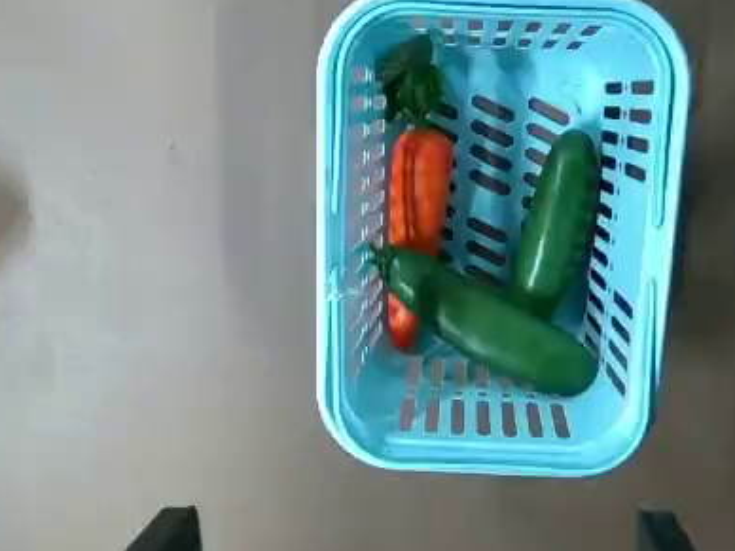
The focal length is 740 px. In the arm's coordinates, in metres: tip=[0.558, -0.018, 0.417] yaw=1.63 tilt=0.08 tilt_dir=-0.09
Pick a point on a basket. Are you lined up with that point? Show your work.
Basket: at (501, 230)
Spot straight below the gripper: (460, 223)
Error right in the picture ≈ 0.032 m
Error up in the picture ≈ -0.005 m
Picture right, in the arm's axes = (cos(yaw), sin(yaw)) = (cos(1.63), sin(1.63)) = (-0.059, 0.998)
Picture up, in the arm's axes = (-sin(yaw), cos(yaw)) = (-0.998, -0.059)
Move = error right × picture right + error up × picture up = 0.032 × (-0.059, 0.998) + (-0.005) × (-0.998, -0.059) = (0.003, 0.032) m
Goal = tip + move = (0.558, -0.018) + (0.003, 0.032) = (0.561, 0.014) m
Distance to move = √(0.003² + 0.032²) = 0.032 m
Lined up (within 0.02 m)? 0.032 ≥ 0.02, so no
